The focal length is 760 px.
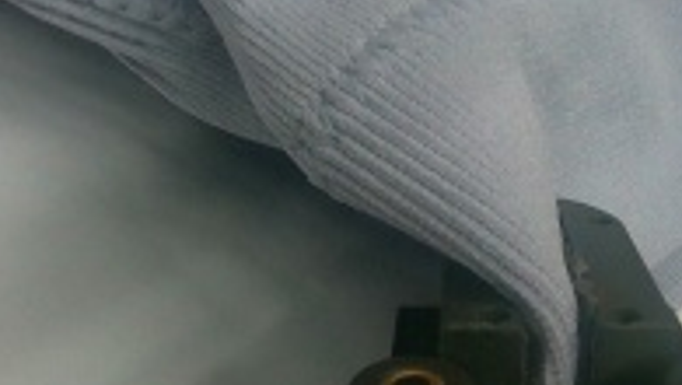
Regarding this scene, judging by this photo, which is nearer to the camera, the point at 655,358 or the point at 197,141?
the point at 655,358

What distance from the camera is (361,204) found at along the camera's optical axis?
9.4 cm

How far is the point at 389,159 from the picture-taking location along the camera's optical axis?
0.299 feet

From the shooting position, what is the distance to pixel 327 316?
0.129 metres

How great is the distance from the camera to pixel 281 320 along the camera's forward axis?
0.127 meters

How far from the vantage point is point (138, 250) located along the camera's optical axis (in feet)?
0.425

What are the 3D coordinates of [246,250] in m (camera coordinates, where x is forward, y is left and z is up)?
(0.132, 0.015, -0.010)

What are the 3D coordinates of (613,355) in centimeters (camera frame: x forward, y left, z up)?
(7.7, -2.9, -1.7)

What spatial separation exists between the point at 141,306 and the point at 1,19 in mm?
60

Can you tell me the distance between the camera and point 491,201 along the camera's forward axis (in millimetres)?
88

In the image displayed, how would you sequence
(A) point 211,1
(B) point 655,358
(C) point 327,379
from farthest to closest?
(C) point 327,379, (A) point 211,1, (B) point 655,358

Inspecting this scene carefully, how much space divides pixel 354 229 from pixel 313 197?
0.011m

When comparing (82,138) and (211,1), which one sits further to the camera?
(82,138)

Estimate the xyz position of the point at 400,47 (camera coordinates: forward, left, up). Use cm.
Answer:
(9.7, -0.8, 1.8)

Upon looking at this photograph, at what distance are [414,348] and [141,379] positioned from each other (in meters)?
0.051

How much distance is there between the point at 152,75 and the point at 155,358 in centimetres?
4.4

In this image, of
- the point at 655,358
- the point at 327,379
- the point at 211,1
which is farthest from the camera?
the point at 327,379

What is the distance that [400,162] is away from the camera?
91 millimetres

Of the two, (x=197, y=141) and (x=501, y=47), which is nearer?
(x=501, y=47)

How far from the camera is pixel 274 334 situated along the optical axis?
12.6 centimetres

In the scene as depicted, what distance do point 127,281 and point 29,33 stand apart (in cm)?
5.1

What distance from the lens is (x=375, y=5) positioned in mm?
101
